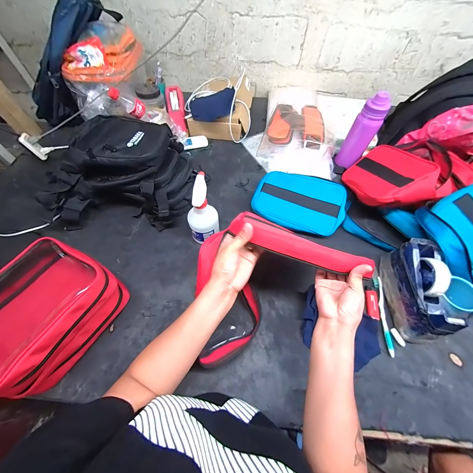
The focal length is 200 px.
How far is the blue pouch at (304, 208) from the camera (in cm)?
60.9
